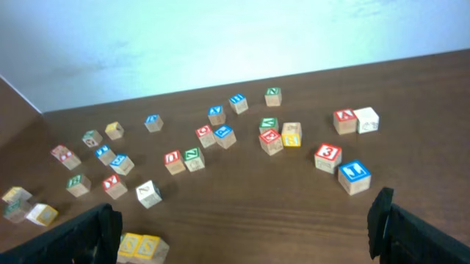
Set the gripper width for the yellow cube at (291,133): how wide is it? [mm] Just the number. 34
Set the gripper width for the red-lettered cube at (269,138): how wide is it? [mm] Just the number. 40
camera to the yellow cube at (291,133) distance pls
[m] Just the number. 0.416
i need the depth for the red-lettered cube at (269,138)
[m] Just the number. 0.420
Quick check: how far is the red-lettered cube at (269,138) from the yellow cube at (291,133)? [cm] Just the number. 3.8
